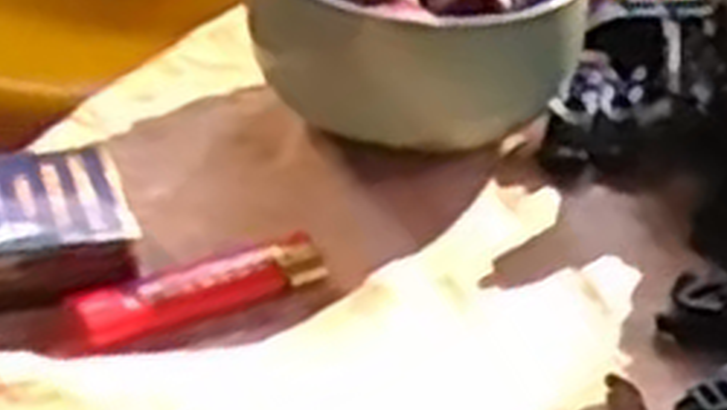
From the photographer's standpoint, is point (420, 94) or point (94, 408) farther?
point (420, 94)

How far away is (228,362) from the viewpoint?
50.4cm

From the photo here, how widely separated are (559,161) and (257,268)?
0.131 m

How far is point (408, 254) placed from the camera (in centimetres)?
55.6

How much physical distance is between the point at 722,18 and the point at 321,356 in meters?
0.204

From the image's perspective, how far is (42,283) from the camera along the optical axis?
0.514 metres

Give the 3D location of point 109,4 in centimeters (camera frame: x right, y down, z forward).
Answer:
(-26.7, -21.1, 176.9)

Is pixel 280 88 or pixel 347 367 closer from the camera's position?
pixel 347 367

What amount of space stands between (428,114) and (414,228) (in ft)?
0.142

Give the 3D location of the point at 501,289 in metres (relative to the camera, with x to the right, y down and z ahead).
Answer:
(0.045, 0.028, 0.542)

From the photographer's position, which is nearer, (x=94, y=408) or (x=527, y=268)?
(x=94, y=408)

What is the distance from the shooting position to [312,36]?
22.97 inches

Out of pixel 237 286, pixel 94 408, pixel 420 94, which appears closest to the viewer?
pixel 94 408

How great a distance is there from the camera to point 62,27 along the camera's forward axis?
174.5 cm

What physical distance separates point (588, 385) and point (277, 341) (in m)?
0.097

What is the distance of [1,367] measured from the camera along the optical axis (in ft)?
1.603

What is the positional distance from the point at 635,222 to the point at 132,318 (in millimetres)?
182

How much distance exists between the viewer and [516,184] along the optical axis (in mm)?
596

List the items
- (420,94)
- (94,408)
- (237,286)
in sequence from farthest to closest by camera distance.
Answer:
(420,94)
(237,286)
(94,408)

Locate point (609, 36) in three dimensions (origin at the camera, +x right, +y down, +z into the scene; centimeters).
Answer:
(9.7, -6.7, 65.2)

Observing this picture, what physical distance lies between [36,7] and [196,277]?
1223 millimetres

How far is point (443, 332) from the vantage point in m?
0.521

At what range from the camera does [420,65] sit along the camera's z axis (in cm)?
56.9
